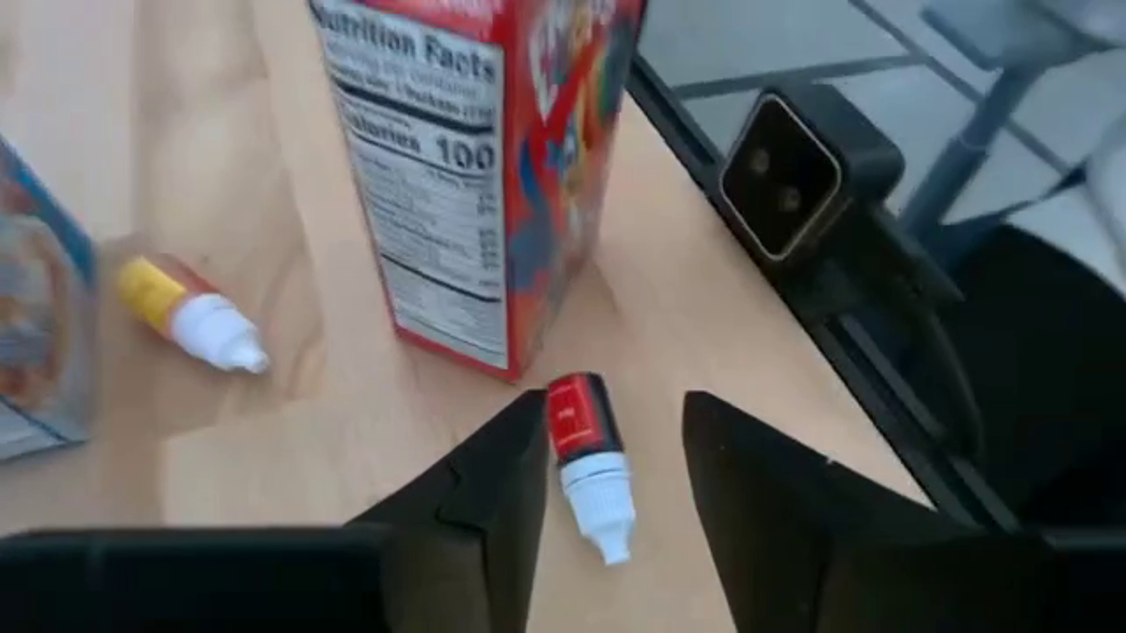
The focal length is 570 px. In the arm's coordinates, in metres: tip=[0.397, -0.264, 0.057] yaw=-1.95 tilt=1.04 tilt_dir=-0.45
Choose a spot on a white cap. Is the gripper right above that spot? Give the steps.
White cap: pixel (595, 475)
Spot straight below the gripper: (590, 502)
Error right in the image ≈ 0.002 m
Error up in the image ≈ 0.006 m
Image right, in the arm's axes = (cos(yaw), sin(yaw)) = (cos(-1.95), sin(-1.95)) = (-0.370, -0.929)
Image up, in the arm's axes = (-sin(yaw), cos(yaw)) = (0.929, -0.370)
Move = error right × image right + error up × image up = 0.002 × (-0.370, -0.929) + 0.006 × (0.929, -0.370) = (0.005, -0.004) m
Target = tip + move = (0.397, -0.264) + (0.005, -0.004) = (0.402, -0.268) m
Length of the move = √(0.005² + (-0.004)²) = 0.006 m
Lined up (within 0.02 m)? 0.006 < 0.02, so yes
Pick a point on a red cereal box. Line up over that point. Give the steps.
Red cereal box: pixel (479, 81)
Spot straight below the gripper: (590, 502)
Error right in the image ≈ -0.030 m
Error up in the image ≈ 0.031 m
Image right, in the arm's axes = (cos(yaw), sin(yaw)) = (cos(-1.95), sin(-1.95)) = (-0.370, -0.929)
Image up, in the arm's axes = (-sin(yaw), cos(yaw)) = (0.929, -0.370)
Move = error right × image right + error up × image up = -0.030 × (-0.370, -0.929) + 0.031 × (0.929, -0.370) = (0.040, 0.016) m
Target = tip + move = (0.397, -0.264) + (0.040, 0.016) = (0.437, -0.248) m
Length of the move = √(0.040² + 0.016²) = 0.043 m
Lined up to begin with (within 0.02 m)? 0.043 ≥ 0.02, so no
